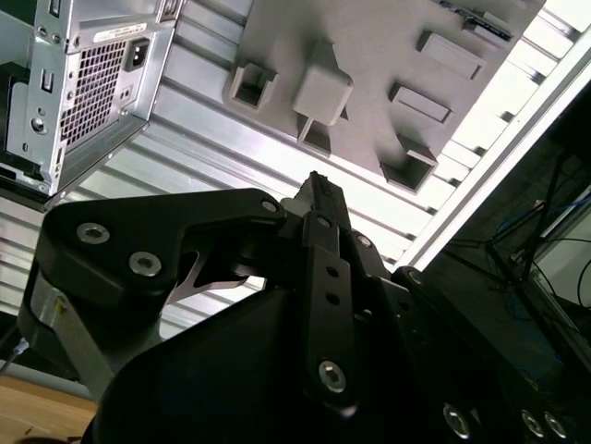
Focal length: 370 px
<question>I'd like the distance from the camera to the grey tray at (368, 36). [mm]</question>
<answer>That's 312 millimeters.</answer>
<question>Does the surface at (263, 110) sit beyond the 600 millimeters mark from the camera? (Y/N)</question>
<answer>N</answer>
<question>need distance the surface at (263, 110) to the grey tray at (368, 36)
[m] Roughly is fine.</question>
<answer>Best guess: 0.11 meters.</answer>
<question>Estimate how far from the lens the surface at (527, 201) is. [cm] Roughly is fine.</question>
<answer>132 centimeters.</answer>
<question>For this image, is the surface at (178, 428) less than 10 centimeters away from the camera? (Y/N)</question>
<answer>Y</answer>
